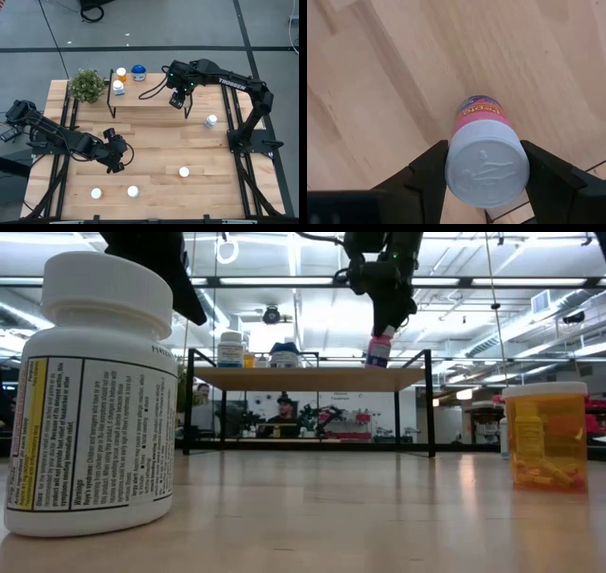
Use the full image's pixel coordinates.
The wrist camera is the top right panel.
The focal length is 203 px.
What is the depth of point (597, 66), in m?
0.166
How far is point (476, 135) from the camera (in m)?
0.087
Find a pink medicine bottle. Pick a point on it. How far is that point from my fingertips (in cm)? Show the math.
Where the fingertips would meet: at (486, 148), depth ≈ 10.9 cm
Pink medicine bottle: at (481, 146), depth ≈ 8.4 cm
Forward = object depth − fingertip depth = 8.4 − 10.9 = -2.5 cm
Right of the fingertips ≈ -0.5 cm
Down from the fingertips ≈ -0.5 cm
Total distance = √(forward² + right² + down²) = √((-2.5)² + (-0.5)² + (-0.5)²) = 2.6 cm
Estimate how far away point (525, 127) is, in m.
0.168
